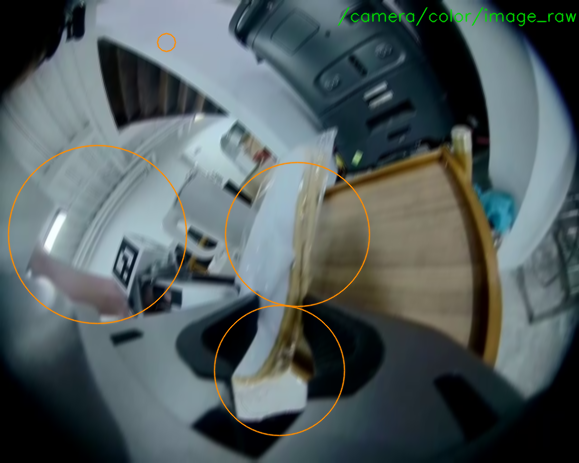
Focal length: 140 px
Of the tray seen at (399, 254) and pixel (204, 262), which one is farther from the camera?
pixel (204, 262)
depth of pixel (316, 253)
214 mm
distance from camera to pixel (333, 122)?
482 mm
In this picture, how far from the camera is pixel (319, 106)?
449 mm
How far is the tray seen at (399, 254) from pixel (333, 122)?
626 mm
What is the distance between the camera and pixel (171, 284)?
123 mm
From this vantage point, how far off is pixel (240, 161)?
1332 mm
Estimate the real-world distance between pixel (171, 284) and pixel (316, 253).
201 mm
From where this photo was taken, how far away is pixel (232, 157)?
1750 mm
